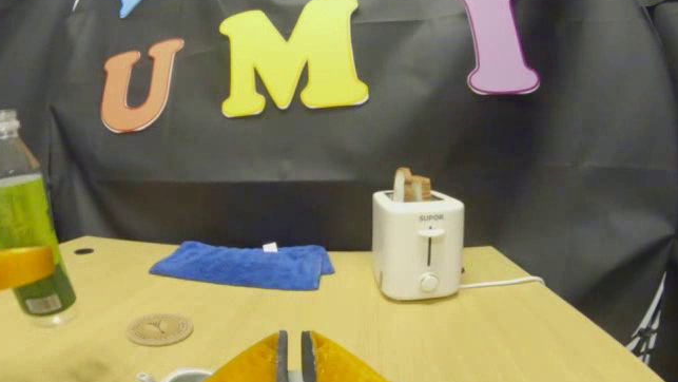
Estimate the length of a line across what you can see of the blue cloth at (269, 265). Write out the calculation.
True span ≈ 36.3 cm
Edges: (158, 262), (332, 268)
Apparent span = sqrt((332 - 158)^2 + (268 - 262)^2) = 174 px
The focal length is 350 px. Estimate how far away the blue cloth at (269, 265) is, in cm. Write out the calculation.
Depth = focal length * true span / apparent span = 350 * 36.3 / 174 = 73.0 cm
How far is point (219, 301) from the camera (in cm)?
53.6
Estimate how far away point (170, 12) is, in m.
0.888
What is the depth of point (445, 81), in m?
0.623
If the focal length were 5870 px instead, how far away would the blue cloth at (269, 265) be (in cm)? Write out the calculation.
Depth = focal length * true span / apparent span = 5870 * 36.3 / 174 = 1224.6 cm
